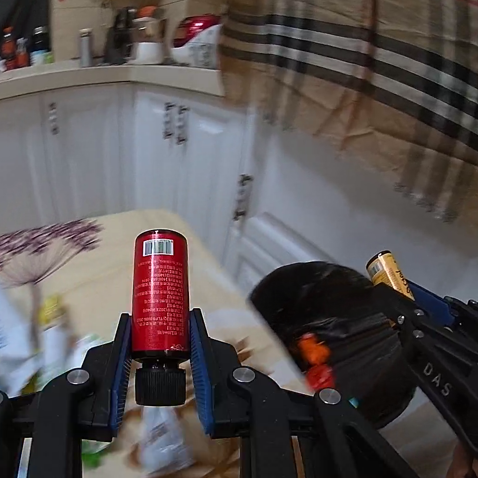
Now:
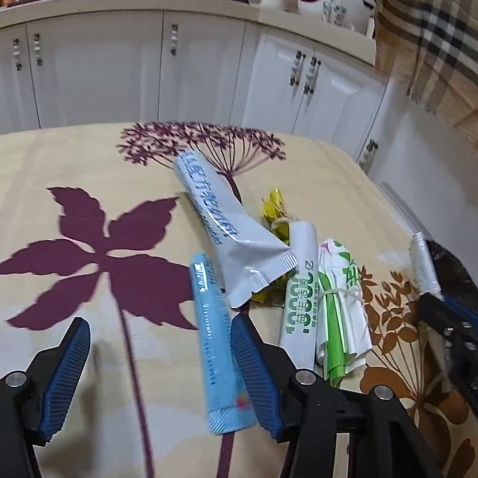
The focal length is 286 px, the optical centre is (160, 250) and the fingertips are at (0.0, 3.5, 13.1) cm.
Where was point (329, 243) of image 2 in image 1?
[85, 339]
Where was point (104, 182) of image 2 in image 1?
out of view
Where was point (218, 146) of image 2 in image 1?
[34, 253]
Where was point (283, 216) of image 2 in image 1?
[49, 323]
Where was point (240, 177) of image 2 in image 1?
[42, 283]
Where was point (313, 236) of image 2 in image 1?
[62, 340]
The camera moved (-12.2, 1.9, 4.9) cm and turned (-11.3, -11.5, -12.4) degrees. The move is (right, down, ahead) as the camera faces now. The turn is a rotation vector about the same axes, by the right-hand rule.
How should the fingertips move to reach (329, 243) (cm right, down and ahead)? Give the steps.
Same point in image 1: (85, 339)
Lens distortion: too large to triangulate
Depth by eye ≈ 14.8 cm
Right of the camera ≈ 10.1 cm
Down from the camera ≈ -0.4 cm
Offset = (right, down, depth) − fingertips = (10.1, -0.4, 14.8) − (0.0, 3.5, 13.1) = (10.1, -3.9, 1.7) cm
Would the fingertips close on that exact spot? no
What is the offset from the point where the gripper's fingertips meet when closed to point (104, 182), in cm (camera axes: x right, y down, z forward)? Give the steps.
Same point in image 1: out of view, so can't triangulate
Depth by eye ≈ 21.0 cm
Right of the camera ≈ -4.2 cm
Down from the camera ≈ -5.2 cm
Offset = (right, down, depth) − fingertips = (-4.2, -5.2, 21.0) − (0.0, 3.5, 13.1) = (-4.2, -8.7, 7.9) cm
Would the fingertips close on that exact spot? no
